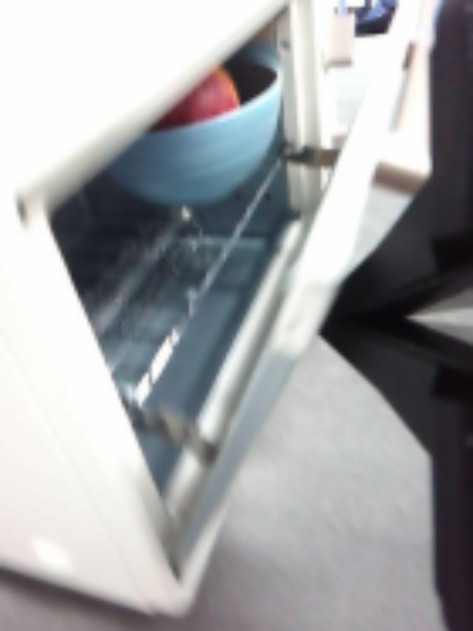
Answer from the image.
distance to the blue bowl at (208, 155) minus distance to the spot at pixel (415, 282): 17.3 cm
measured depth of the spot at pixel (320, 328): 12.1 cm
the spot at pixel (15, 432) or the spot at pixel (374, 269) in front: The spot at pixel (374, 269)
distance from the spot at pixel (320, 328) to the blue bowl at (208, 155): 16.2 cm
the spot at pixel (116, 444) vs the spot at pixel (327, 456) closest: The spot at pixel (116, 444)
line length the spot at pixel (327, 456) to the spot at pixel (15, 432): 18.7 cm
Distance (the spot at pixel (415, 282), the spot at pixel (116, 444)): 10.5 cm
